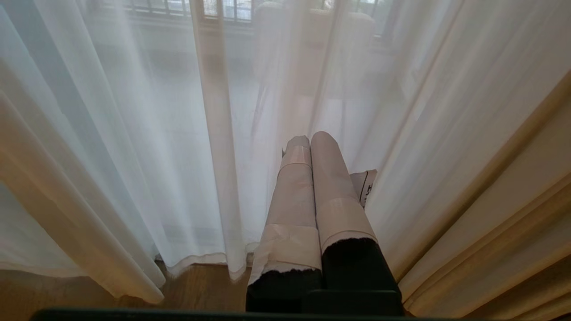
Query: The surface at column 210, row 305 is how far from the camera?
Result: 97.0 cm.
